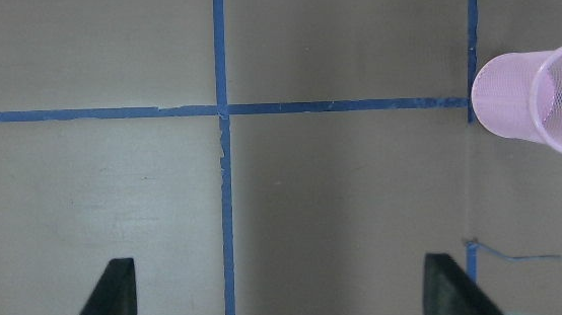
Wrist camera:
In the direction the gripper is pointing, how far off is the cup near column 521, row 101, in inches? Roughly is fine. 9 inches or so.
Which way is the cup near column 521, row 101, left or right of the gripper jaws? That's right.
